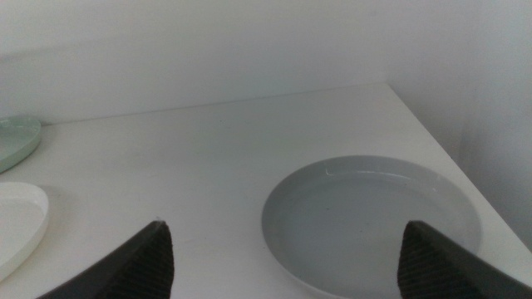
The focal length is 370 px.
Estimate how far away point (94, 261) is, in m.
0.351
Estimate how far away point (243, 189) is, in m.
0.422
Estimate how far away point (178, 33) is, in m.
0.567
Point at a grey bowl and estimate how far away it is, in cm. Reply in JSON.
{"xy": [375, 220], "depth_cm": 35.6}
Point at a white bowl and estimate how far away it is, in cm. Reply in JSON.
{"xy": [17, 224], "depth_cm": 40.4}
